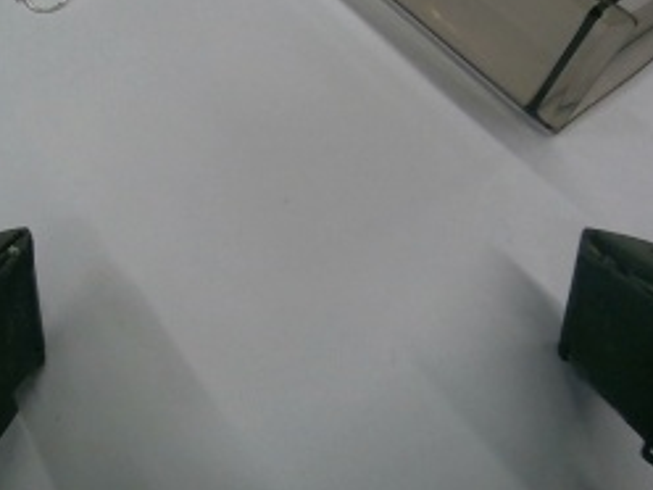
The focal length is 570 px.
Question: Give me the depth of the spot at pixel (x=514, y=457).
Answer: 9.7 centimeters

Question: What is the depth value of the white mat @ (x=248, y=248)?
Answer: 10.7 centimeters

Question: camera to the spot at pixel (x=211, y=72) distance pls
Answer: 12.3 centimeters

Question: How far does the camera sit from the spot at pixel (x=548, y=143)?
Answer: 12.4 centimeters

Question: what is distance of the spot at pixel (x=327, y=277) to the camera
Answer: 10.6 centimeters

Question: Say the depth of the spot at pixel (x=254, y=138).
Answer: 11.7 centimeters

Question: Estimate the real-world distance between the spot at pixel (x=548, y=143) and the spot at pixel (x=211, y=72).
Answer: 7.3 centimeters

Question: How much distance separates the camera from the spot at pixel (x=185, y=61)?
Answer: 12.4 centimeters

